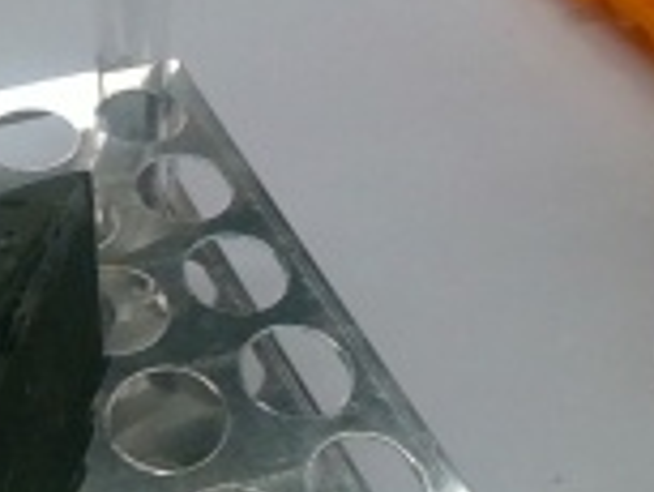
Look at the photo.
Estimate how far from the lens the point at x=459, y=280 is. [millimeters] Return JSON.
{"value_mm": 280}
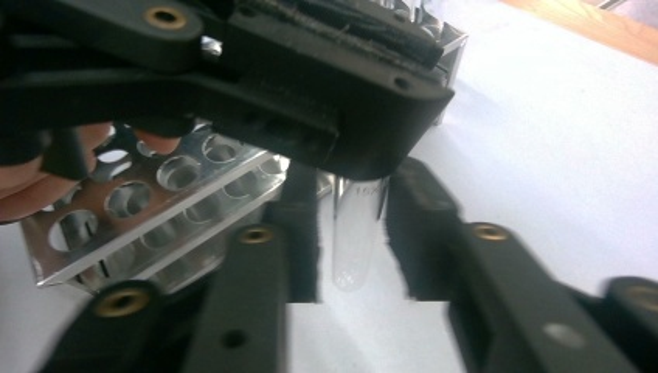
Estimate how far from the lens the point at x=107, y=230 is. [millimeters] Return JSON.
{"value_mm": 136}
